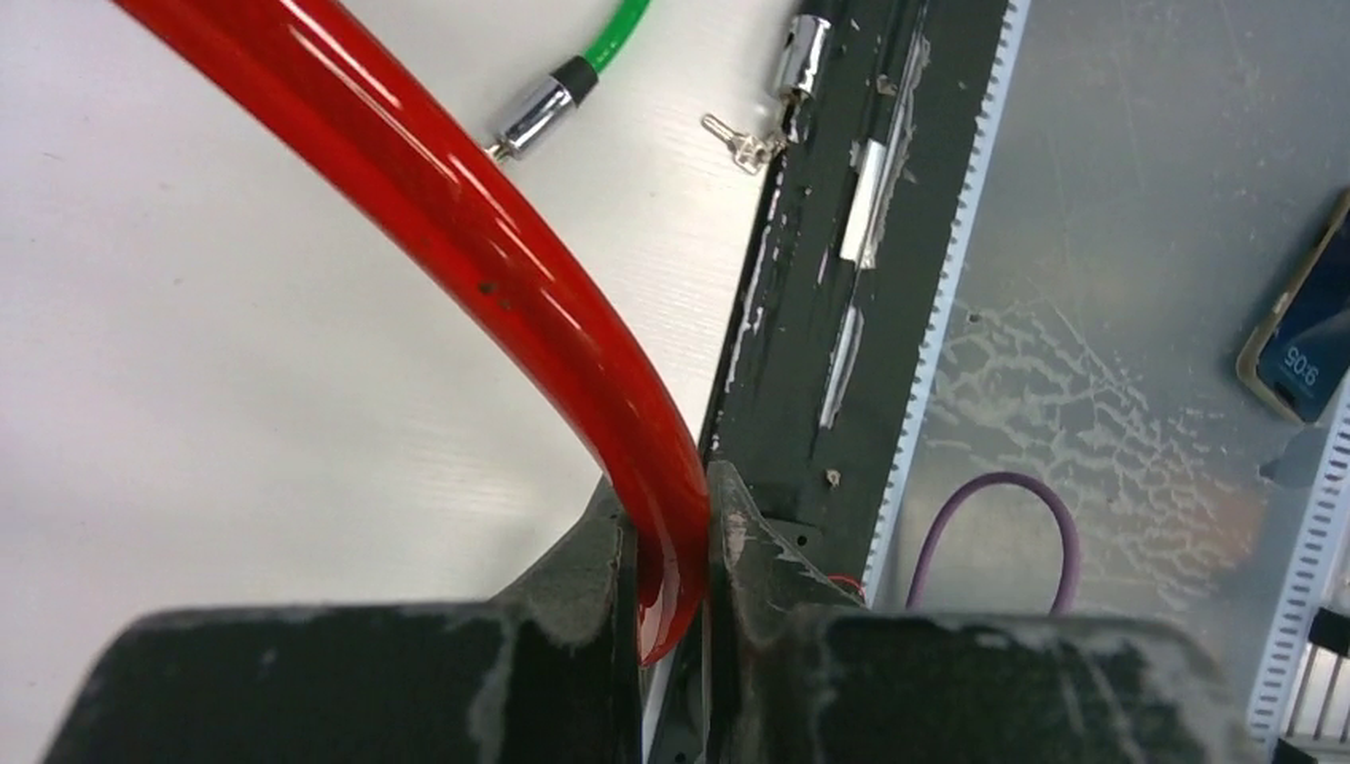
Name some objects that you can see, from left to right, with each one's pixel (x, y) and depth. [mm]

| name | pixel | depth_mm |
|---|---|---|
| silver lock cylinder | [535, 113] | 334 |
| small silver key | [749, 152] | 379 |
| silver lock cylinder | [804, 51] | 360 |
| purple cable | [1065, 594] | 455 |
| smartphone | [1298, 357] | 475 |

